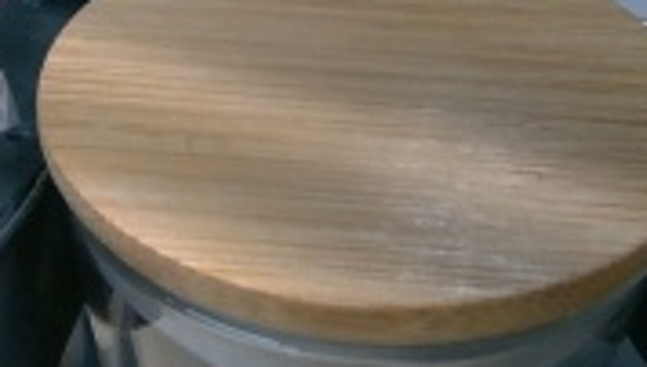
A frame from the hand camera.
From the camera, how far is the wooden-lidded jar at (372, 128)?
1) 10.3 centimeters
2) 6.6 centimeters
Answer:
2
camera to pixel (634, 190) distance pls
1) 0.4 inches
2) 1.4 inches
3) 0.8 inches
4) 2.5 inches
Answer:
4
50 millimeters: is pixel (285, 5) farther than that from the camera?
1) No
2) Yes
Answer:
2
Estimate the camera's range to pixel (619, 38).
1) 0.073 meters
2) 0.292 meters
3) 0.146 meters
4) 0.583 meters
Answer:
1
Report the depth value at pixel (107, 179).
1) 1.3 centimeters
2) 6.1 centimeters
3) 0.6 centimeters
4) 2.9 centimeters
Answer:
2
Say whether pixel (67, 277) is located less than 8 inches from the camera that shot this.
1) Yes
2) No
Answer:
1
